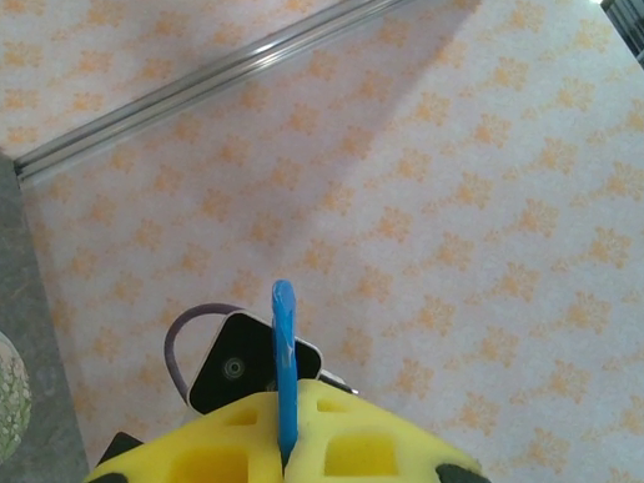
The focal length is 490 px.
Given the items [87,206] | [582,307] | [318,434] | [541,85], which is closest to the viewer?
[318,434]

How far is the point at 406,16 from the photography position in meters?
0.783

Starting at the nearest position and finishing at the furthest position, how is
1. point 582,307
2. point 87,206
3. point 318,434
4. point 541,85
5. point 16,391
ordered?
point 318,434
point 16,391
point 582,307
point 541,85
point 87,206

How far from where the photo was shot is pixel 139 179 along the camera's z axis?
0.804 metres

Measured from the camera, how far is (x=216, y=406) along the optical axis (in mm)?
179

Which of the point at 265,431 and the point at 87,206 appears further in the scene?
the point at 87,206

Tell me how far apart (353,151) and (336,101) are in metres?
0.088

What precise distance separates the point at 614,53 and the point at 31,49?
813 millimetres

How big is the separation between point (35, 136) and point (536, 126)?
2.576 ft

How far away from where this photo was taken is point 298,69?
2.603 feet

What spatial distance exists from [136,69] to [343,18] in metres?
0.334

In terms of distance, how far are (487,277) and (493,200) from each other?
0.112 m

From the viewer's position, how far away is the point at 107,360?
76.5 cm

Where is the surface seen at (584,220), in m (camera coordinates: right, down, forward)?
(0.362, -0.030, 0.702)

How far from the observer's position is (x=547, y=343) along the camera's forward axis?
686mm

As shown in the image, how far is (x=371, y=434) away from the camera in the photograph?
0.238ft

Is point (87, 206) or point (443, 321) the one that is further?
point (87, 206)

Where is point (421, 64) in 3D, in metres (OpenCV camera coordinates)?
(0.154, -0.277, 0.769)

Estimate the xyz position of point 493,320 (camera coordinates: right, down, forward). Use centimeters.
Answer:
(23.7, 10.9, 70.1)

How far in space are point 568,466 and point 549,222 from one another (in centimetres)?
32.1

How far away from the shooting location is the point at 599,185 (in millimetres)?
706

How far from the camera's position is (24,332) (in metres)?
0.643

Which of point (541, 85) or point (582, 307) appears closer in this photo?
point (582, 307)
